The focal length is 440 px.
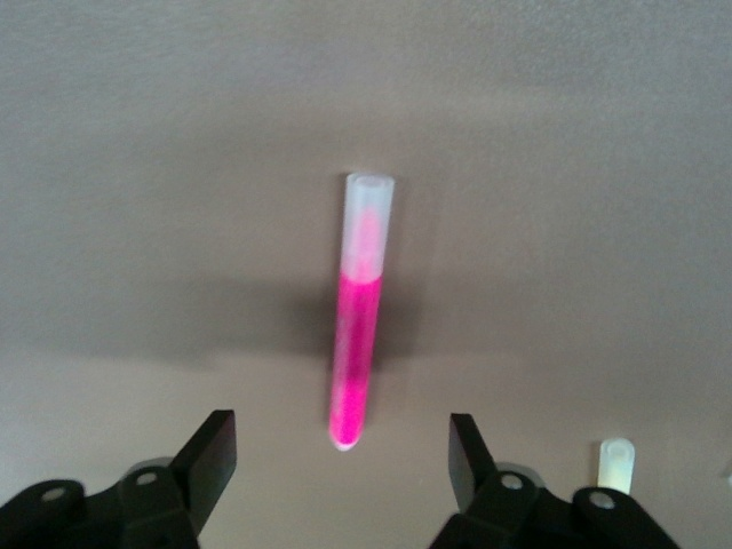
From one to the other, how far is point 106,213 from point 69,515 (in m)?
0.101

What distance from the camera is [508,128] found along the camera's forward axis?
141 millimetres

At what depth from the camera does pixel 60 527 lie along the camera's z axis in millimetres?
96

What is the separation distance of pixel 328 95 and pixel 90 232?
0.336 ft

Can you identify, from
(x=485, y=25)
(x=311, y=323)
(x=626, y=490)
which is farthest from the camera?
(x=626, y=490)

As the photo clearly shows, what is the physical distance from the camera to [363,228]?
152 mm

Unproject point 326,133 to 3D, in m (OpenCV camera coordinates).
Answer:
(-0.014, -0.047, 0.142)

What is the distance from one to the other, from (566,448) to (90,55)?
260 mm

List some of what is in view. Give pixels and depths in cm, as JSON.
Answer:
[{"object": "pink marker", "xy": [357, 332], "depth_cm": 17.6}]

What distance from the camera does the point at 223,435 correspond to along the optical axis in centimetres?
14.5

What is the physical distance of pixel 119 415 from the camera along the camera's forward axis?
21.9cm

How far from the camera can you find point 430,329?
18.7cm

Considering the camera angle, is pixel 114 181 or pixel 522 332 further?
pixel 522 332

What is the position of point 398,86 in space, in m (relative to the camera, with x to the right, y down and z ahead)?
(0.009, -0.059, 0.134)

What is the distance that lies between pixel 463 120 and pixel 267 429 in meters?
0.172

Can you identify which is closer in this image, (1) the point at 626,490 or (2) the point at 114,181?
(2) the point at 114,181

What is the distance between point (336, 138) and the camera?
14.3 centimetres

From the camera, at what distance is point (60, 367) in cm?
20.2
